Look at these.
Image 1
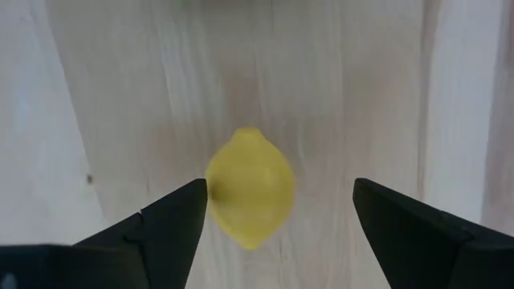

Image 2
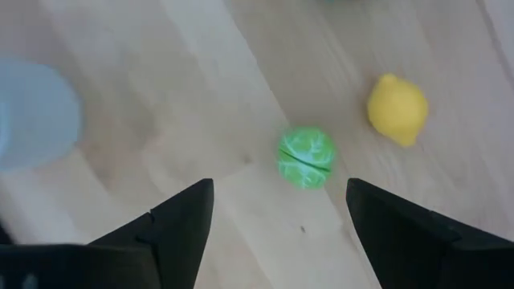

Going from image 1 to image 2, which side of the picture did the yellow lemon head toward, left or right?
Right.
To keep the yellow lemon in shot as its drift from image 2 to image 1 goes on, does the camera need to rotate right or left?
Left.
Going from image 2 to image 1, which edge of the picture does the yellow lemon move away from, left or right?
Right.
